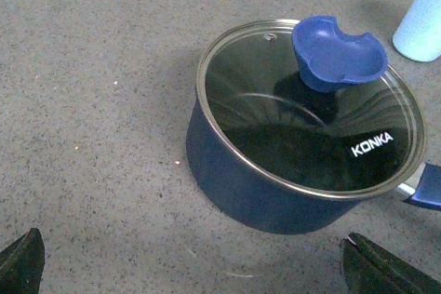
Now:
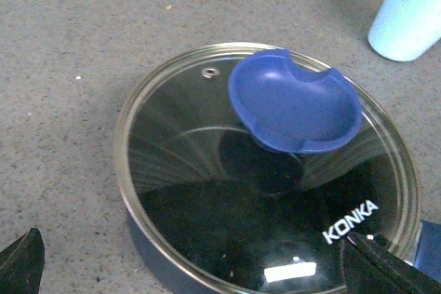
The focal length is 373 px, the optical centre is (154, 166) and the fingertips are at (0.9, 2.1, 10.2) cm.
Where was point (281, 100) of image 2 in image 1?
[328, 50]
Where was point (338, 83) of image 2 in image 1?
[371, 42]
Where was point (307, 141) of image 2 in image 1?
[346, 76]
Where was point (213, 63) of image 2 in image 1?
[270, 33]
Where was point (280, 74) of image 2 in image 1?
[328, 34]
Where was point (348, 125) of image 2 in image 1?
[376, 68]
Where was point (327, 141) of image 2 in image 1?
[360, 76]
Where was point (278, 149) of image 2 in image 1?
[325, 80]
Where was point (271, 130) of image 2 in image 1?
[320, 68]
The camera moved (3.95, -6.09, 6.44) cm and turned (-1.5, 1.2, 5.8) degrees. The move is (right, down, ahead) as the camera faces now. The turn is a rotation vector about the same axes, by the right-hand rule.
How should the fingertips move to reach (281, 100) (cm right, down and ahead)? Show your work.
Same point in image 1: (328, 50)
Lens distortion: small
Corrected for the turn = (328, 50) rotated by (1.5, -1.2, -5.8) degrees = (307, 24)
Disparity in y = 24 - 100 = -76 px
Pixels from centre = 24 - 166 = -142 px
Depth = (focal length * move down - pixels from centre * move ahead) / disparity = (373 * (-6.09) - (-142) * 6.44) / (-76) = (-2271.57 - (-914.48)) / (-76) = -1357.09 / (-76) = 17.9 cm
Right of the camera = (x - centre x) * depth / focal length = (281 - 154) * 17.9 / 373 = 6.1 cm
Down from the camera = (y - centre y) * depth / focal length = (100 - 166) * 17.9 / 373 = -3.2 cm
Offset = (right, down, depth) - fingertips = (6.1, -3.2, 17.9) - (0.9, 2.1, 10.2) = (5.2, -5.3, 7.7) cm
If I closed now, would that point be between the fingertips? no
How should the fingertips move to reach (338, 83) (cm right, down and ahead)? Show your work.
Same point in image 1: (371, 42)
Lens distortion: small
Corrected for the turn = (371, 42) rotated by (1.5, -1.2, -5.8) degrees = (349, 12)
Disparity in y = 12 - 83 = -71 px
Pixels from centre = 12 - 166 = -154 px
Depth = (focal length * move down - pixels from centre * move ahead) / disparity = (373 * (-6.09) - (-154) * 6.44) / (-71) = (-2271.57 - (-991.76)) / (-71) = -1279.81 / (-71) = 18.0 cm
Right of the camera ≈ 9.0 cm
Down from the camera ≈ -4.1 cm
Offset = (right, down, depth) - fingertips = (9.0, -4.1, 18.0) - (0.9, 2.1, 10.2) = (8.1, -6.2, 7.8) cm
If I closed now, would that point be between the fingertips? no
